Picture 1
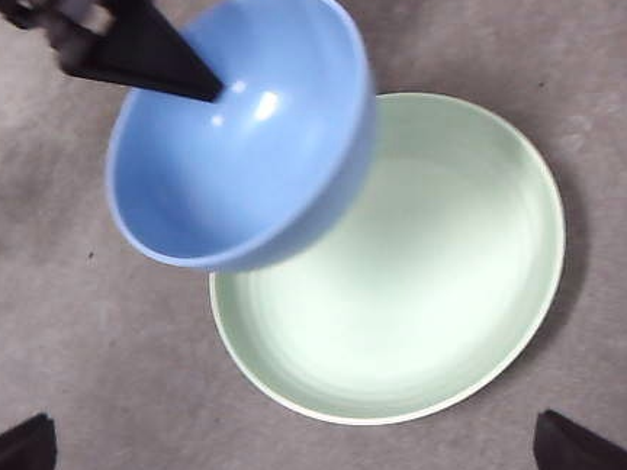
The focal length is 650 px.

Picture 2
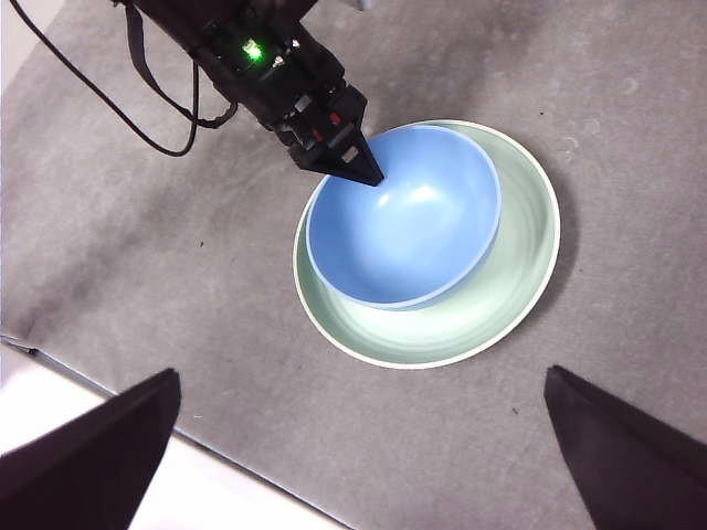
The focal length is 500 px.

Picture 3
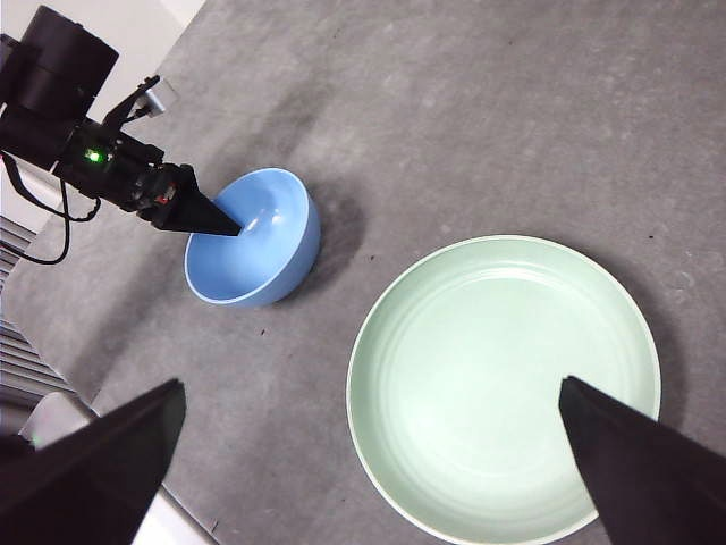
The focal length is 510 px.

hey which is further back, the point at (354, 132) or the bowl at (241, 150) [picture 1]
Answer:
the bowl at (241, 150)
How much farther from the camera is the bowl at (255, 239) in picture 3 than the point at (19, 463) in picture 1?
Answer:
15.6 inches
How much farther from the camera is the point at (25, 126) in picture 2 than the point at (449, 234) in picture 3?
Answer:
9.7 inches
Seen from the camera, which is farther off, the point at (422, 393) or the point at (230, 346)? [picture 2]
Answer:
the point at (230, 346)
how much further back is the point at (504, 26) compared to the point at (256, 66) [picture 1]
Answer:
3.6 inches
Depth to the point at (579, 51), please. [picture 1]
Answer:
15.8 inches
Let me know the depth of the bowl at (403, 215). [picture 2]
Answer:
15.4 inches
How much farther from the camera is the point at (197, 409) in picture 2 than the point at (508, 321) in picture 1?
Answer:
2.6 inches
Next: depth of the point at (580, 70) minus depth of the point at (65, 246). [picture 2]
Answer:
-5.5 inches
